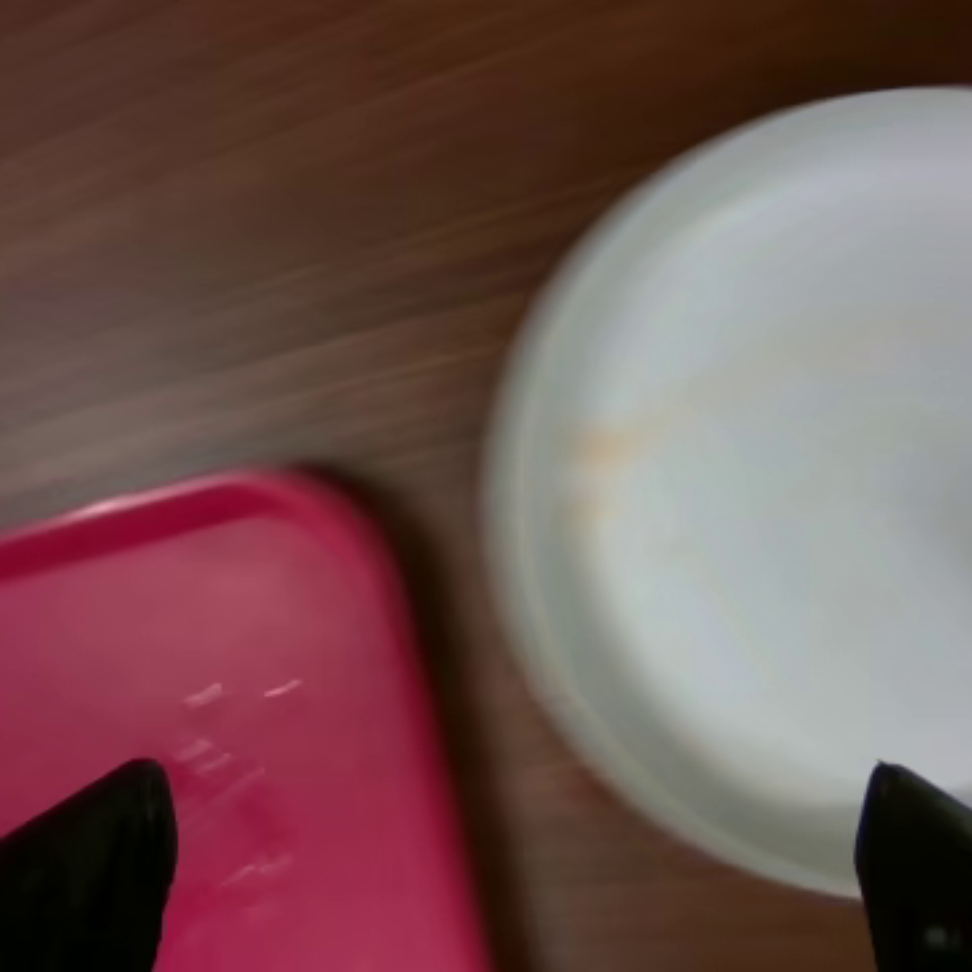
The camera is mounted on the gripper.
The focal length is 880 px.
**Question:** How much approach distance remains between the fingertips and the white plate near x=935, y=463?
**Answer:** About 5 inches

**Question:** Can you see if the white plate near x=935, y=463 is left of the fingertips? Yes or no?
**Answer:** No

